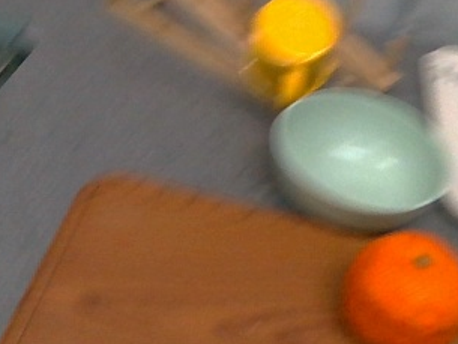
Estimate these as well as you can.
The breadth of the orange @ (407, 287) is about 7.4 centimetres.
